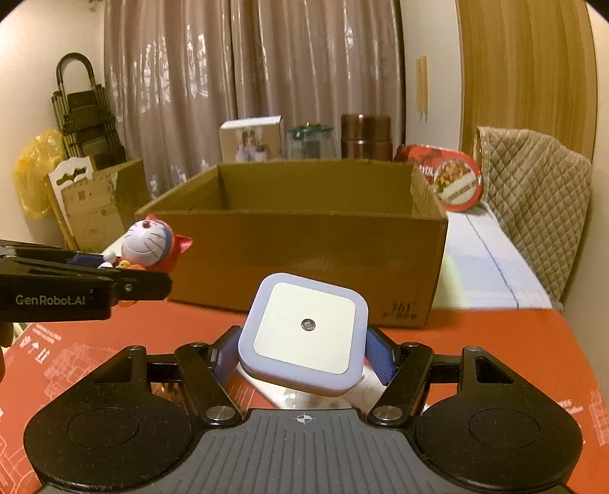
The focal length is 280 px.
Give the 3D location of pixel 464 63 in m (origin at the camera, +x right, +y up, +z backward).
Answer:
(0.382, 0.476, -0.472)

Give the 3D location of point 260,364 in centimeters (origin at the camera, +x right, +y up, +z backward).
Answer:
(-1.9, -4.4, -11.6)

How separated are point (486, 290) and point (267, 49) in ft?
4.826

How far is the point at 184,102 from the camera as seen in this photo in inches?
54.79

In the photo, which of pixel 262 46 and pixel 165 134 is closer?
pixel 262 46

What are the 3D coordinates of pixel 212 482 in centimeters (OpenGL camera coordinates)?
(-1.6, -3.8, -3.7)

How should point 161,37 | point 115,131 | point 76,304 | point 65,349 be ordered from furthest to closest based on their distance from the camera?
point 115,131
point 161,37
point 65,349
point 76,304

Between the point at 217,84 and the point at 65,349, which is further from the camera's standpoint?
the point at 217,84

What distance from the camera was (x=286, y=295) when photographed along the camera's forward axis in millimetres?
143

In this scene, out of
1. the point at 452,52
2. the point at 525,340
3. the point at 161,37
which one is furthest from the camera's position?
the point at 161,37

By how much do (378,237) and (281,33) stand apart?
150.4 cm

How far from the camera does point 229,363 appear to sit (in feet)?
0.350

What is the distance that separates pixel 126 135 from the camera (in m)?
1.549

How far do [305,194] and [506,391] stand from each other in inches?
16.83

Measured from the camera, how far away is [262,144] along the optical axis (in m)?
0.567

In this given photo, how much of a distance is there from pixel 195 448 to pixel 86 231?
145.3 cm

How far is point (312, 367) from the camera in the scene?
118 millimetres

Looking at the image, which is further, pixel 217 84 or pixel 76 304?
pixel 217 84

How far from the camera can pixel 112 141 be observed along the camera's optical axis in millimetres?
1528

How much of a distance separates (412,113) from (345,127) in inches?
29.48

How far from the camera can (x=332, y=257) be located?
0.261 m

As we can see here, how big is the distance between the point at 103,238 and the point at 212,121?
0.883 meters

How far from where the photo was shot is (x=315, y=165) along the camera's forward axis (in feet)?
1.391
